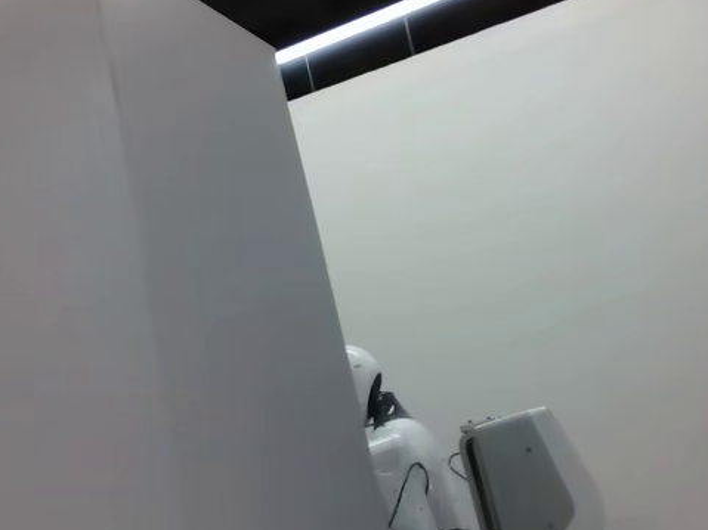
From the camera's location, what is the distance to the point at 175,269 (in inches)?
38.76

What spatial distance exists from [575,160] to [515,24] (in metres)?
0.609

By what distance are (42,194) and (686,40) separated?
2838mm

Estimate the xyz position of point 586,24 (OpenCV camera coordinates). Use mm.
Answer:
(838, -876, 3316)

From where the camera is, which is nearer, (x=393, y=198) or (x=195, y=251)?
(x=195, y=251)

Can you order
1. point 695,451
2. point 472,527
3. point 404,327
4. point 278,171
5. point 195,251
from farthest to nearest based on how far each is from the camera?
point 404,327 → point 695,451 → point 472,527 → point 278,171 → point 195,251

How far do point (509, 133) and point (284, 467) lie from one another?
2.450 metres

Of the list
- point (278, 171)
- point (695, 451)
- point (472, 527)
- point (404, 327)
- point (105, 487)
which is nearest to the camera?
point (105, 487)

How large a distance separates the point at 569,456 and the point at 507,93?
5.249 feet

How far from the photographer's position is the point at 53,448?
72.2cm

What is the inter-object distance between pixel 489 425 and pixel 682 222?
119.4 centimetres

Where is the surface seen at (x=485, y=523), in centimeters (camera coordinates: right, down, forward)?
(31.9, 63.2, 224.2)

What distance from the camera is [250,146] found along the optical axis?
4.169 ft

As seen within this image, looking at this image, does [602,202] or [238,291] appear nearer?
[238,291]

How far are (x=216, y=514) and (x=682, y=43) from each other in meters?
2.786

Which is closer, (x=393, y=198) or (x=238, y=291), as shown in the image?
(x=238, y=291)

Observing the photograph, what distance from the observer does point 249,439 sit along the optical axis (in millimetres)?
1010

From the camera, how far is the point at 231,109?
125.2 centimetres

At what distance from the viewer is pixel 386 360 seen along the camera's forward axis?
3255 millimetres

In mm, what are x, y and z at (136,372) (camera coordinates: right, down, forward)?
(-209, 104, 860)

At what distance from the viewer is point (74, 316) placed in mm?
801

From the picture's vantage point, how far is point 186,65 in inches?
46.39

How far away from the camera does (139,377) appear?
86.2cm
